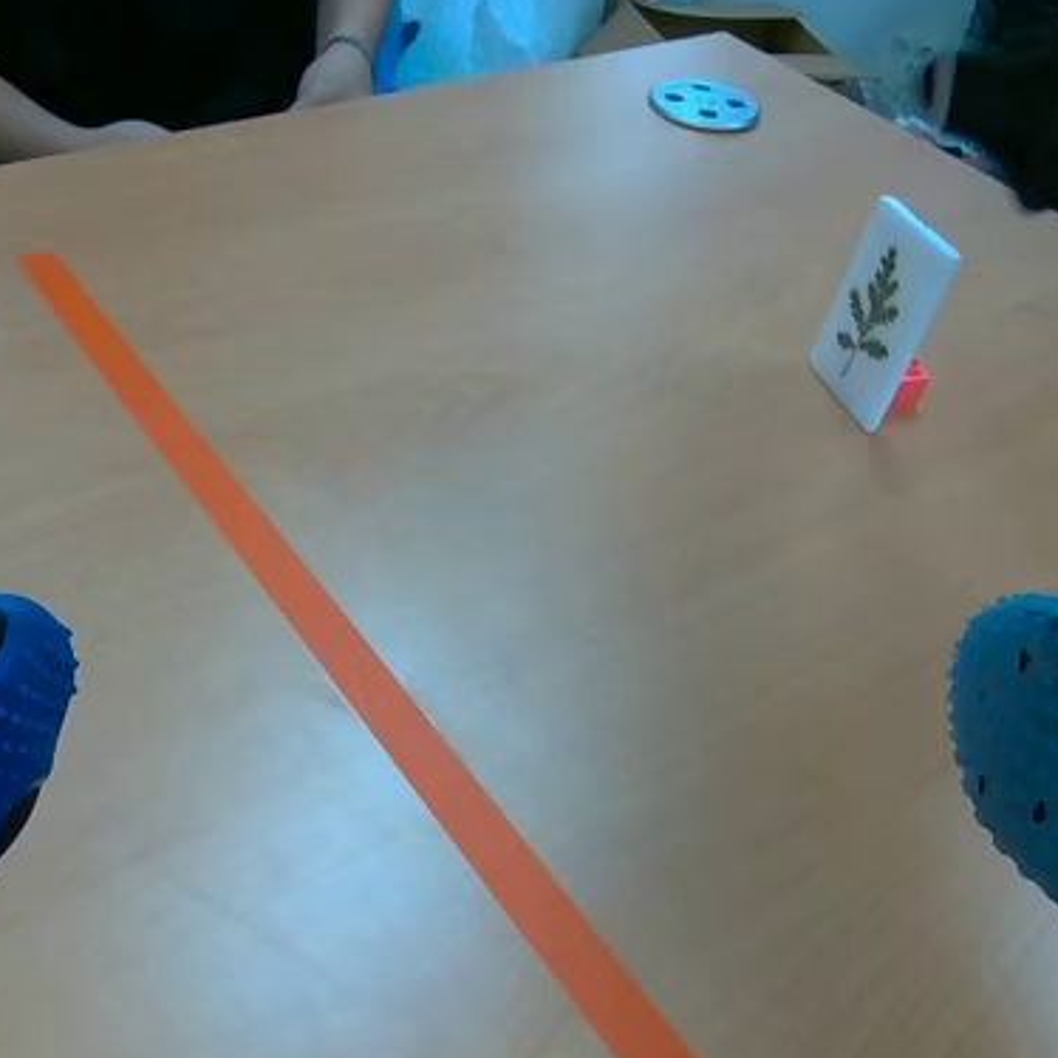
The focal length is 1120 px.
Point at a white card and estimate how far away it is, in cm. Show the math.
Position in the image: (903, 267)
Opposite edges: (840, 401), (924, 222)
Apparent size = √((924 − 840)² + (401 − 222)²) = 198 px
Physical size ≈ 9.0 cm
Distance = focal length × physical size / apparent size = 1120 × 9.0 / 198 = 50.9 cm
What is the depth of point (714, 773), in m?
0.375
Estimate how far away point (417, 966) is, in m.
0.320
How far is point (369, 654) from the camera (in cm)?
39.3
